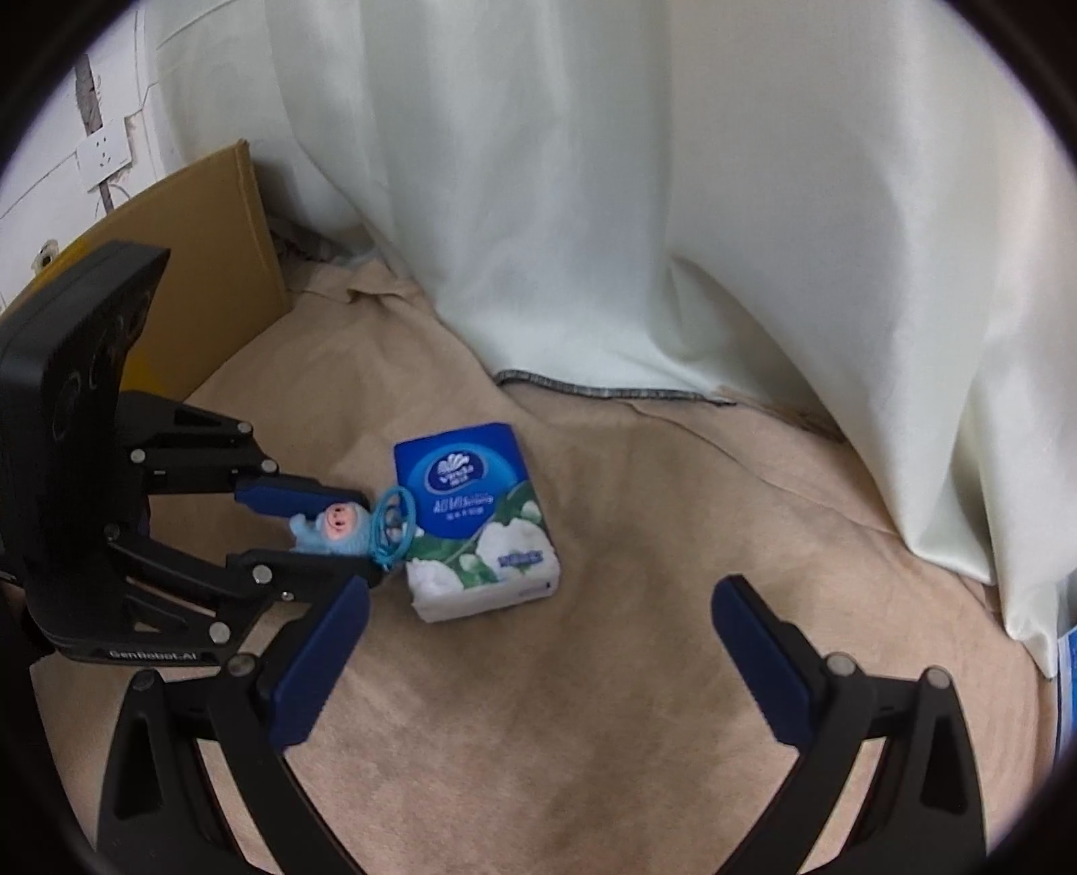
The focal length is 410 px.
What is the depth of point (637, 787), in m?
0.098
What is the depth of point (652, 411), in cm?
20.2
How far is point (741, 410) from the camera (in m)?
0.195
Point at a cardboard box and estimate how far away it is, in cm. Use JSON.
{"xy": [222, 293], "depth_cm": 22.7}
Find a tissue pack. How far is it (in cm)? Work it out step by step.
Pixel: (480, 551)
Edge pixels: (416, 533), (539, 504)
Size in pixels = sqrt((539 - 416)^2 + (533 - 504)^2) = 126 px
True size: about 4.4 cm
Distance from the camera = focal length * true size / size in pixels = 410 * 4.4 / 126 = 14.3 cm
